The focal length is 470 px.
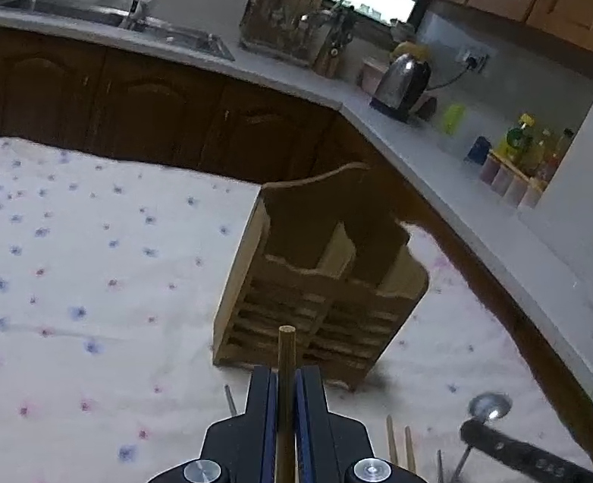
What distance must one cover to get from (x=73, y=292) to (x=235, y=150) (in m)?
1.139

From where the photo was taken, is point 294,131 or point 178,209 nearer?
point 178,209

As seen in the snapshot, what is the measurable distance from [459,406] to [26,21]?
138.9cm

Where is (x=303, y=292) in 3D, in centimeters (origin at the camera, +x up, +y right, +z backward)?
(-4.3, 0.6, -40.5)

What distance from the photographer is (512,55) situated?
1644 millimetres

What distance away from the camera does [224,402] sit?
410 mm

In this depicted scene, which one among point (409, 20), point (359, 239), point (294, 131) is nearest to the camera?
point (359, 239)

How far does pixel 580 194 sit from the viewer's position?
3.557 feet

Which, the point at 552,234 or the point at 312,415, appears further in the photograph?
the point at 552,234

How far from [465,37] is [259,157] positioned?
44.50 inches

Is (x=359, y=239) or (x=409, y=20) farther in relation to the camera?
(x=409, y=20)

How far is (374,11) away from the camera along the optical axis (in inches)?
83.10

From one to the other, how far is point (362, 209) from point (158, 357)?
0.240 meters

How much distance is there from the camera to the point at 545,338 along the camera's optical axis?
0.722 meters

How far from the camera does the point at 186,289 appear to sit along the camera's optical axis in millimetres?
513

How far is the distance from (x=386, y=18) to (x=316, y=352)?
6.992ft

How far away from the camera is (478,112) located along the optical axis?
5.793 feet

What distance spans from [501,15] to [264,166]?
3.171ft

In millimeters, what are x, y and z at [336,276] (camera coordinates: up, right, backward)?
(-29, 34, -407)

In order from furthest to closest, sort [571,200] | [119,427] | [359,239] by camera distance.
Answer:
[571,200] > [359,239] > [119,427]

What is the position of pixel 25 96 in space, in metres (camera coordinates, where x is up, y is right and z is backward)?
(0.440, -0.805, -1.209)

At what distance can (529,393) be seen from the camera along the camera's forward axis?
630 millimetres

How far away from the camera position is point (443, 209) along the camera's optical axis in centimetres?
105.5
